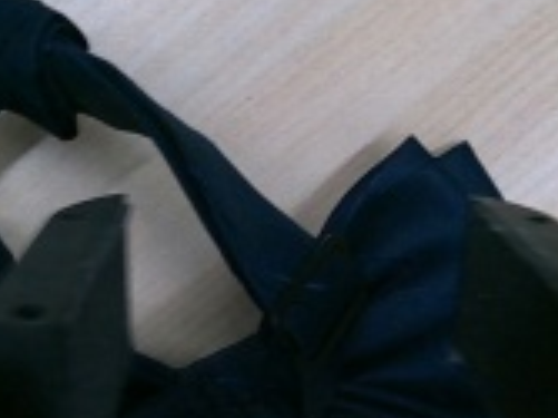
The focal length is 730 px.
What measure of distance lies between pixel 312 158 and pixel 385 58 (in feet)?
0.08

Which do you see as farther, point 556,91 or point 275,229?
point 556,91

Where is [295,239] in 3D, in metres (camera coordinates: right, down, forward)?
(0.002, 0.005, 0.109)

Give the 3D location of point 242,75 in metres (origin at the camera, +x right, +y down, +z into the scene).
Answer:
(-0.007, -0.025, 0.138)

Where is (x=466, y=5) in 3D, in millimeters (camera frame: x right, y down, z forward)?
(36, -39, 143)

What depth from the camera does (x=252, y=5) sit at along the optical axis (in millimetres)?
140

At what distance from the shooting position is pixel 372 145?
0.14 metres

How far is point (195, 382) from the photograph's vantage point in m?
0.11

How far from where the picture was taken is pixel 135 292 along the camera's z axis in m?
0.13

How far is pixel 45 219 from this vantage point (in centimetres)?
13.3

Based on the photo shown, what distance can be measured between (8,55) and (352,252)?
2.26 inches

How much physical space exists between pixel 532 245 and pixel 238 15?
0.250 ft

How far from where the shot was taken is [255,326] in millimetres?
134

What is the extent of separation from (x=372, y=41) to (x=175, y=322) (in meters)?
0.07

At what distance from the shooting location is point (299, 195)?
137 millimetres

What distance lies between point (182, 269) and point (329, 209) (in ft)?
0.10

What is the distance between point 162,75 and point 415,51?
4.8cm

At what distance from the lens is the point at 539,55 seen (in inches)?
5.64

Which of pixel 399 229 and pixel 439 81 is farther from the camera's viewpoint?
pixel 439 81

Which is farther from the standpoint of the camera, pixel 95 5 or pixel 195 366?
pixel 95 5

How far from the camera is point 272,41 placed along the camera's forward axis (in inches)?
5.49
